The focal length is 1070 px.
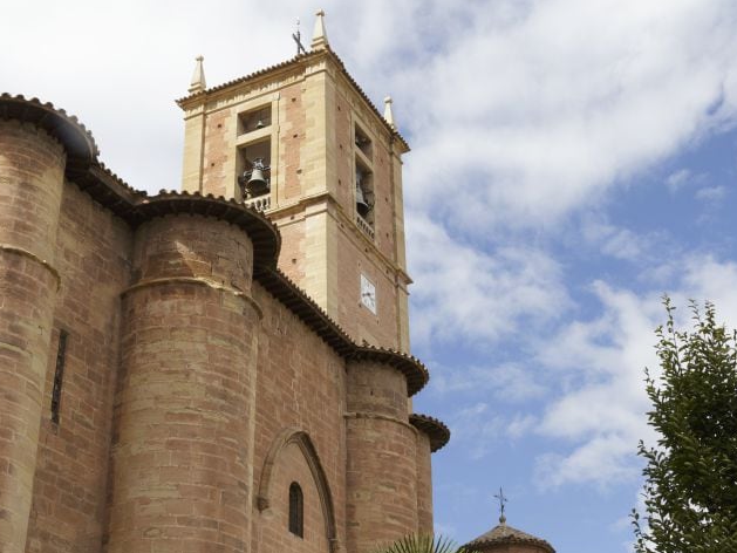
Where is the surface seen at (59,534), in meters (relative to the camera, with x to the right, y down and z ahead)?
(-3.59, 3.00, 12.25)

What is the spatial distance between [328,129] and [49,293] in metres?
14.9

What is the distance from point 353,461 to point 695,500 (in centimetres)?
690

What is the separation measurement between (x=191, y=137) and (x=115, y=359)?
51.3 feet

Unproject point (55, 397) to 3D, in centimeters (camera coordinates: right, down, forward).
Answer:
(-382, 148, 1293)

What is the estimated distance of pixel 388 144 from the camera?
30.8 meters

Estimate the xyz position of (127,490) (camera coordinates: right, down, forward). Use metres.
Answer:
(-3.00, 2.66, 13.13)

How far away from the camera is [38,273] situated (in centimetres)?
1216

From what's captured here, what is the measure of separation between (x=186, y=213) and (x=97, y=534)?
15.2 ft

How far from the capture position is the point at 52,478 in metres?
12.4

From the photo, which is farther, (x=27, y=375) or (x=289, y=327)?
(x=289, y=327)

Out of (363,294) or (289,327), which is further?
(363,294)

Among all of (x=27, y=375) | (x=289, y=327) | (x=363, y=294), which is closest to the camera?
(x=27, y=375)

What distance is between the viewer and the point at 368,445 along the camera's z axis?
18.5 meters

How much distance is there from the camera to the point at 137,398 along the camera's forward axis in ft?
44.9

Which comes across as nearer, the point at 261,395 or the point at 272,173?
the point at 261,395

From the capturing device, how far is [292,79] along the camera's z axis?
2819 cm

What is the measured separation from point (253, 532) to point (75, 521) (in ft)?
10.1

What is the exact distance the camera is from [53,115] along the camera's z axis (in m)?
12.9

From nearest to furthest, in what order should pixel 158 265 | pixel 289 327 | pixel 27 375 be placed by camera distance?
pixel 27 375 → pixel 158 265 → pixel 289 327

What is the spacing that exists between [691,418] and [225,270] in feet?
21.3

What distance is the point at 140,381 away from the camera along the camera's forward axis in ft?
45.3

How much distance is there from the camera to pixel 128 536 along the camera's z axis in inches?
504
